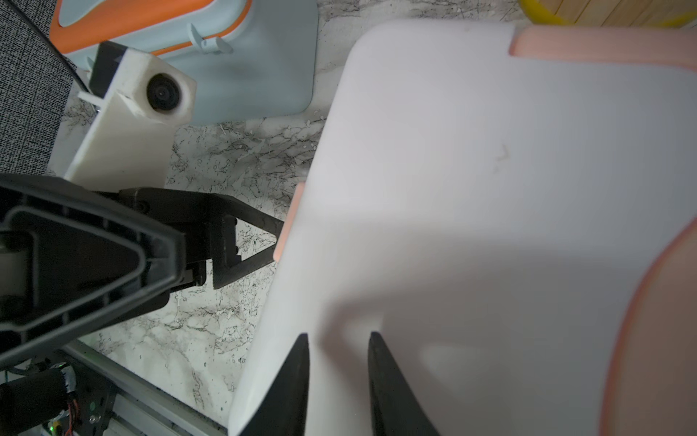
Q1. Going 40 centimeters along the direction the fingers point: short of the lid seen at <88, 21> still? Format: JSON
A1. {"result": false}

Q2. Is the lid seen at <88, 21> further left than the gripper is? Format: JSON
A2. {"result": true}

